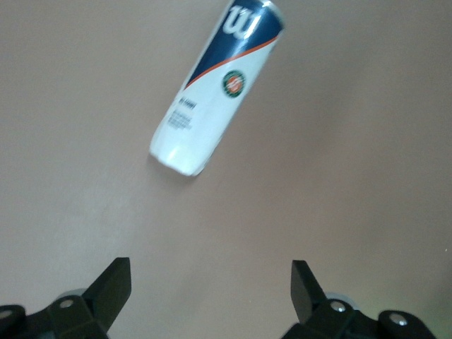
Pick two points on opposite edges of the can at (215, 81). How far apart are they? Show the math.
Actual size ≈ 6.9 cm
Opposite edges: (192, 68), (244, 98)
Size in the image = √((244 - 192)² + (98 - 68)²) = 60 px
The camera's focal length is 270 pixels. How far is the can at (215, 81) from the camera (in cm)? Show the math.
Depth = focal length × actual size / size in the image = 270 × 6.9 / 60 = 31.1 cm
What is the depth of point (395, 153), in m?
0.45
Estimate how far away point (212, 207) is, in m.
0.41
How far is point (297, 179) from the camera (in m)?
0.42
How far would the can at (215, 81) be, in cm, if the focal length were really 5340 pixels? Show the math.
Depth = focal length × actual size / size in the image = 5340 × 6.9 / 60 = 614.1 cm
